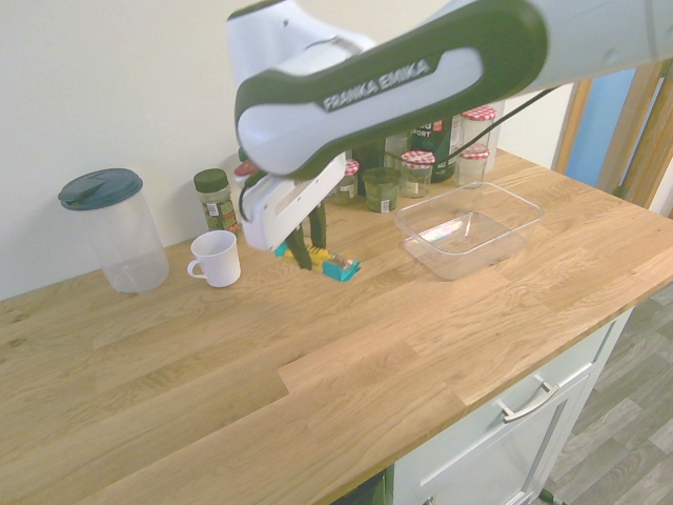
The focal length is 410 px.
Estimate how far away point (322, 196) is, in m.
0.580
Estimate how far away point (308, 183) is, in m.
0.548
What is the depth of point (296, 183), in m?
0.520
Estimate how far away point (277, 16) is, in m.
0.392
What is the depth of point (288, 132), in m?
0.332
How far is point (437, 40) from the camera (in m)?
0.256
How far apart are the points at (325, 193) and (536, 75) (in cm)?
35.8
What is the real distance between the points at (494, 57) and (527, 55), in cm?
1.8
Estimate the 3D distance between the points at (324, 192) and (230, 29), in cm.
23.5
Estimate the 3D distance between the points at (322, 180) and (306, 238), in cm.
8.4
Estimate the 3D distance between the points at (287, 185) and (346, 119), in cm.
20.6
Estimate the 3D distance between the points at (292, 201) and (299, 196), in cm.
1.4
